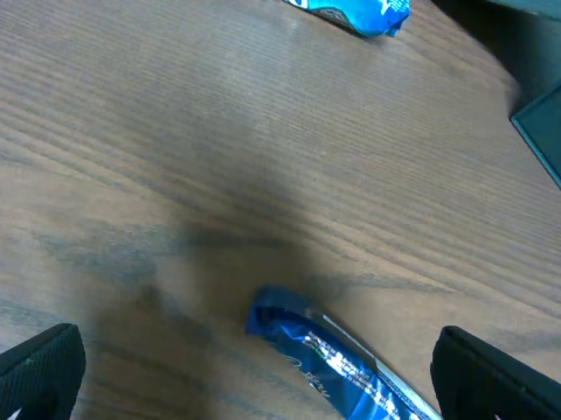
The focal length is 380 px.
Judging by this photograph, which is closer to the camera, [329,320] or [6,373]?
[6,373]

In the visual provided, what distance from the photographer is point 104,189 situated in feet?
0.644

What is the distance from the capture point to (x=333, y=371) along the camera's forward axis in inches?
7.23

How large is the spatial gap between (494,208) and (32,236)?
0.287 metres

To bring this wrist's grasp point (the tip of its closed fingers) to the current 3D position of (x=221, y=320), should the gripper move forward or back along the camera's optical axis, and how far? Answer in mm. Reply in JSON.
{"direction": "forward", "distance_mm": 96}

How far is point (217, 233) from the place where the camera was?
20.6 centimetres

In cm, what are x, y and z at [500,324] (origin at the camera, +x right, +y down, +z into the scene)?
(13.4, 7.0, 23.9)

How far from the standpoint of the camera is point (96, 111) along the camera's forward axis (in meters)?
0.211

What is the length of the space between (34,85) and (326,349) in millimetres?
214

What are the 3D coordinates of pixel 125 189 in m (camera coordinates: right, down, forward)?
(-0.084, -0.011, 0.200)

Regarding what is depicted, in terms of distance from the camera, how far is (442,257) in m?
0.244

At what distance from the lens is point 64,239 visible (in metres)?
0.182

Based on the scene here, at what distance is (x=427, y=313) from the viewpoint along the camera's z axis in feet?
0.744

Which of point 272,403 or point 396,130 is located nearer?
point 272,403

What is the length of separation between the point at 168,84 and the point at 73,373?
0.612 ft

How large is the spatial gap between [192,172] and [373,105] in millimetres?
141

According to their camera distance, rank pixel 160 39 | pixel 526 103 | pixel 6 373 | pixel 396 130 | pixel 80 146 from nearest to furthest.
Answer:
1. pixel 6 373
2. pixel 80 146
3. pixel 160 39
4. pixel 396 130
5. pixel 526 103

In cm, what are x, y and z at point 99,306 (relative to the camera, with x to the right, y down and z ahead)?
(-8.7, 4.6, 17.6)

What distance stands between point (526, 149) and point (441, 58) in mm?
98

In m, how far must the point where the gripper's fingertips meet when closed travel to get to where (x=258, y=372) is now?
0.103

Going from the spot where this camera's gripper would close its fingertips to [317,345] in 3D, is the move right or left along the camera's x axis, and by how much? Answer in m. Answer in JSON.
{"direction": "right", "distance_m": 0.025}

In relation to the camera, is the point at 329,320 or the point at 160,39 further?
the point at 160,39

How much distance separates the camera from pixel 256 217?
0.711 ft

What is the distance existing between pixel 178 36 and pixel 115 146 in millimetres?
93

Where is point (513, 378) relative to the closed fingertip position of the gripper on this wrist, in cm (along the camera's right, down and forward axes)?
(4.8, -0.4, -2.6)

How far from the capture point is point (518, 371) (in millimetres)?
71

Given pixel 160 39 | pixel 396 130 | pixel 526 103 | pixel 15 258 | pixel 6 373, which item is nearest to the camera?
pixel 6 373
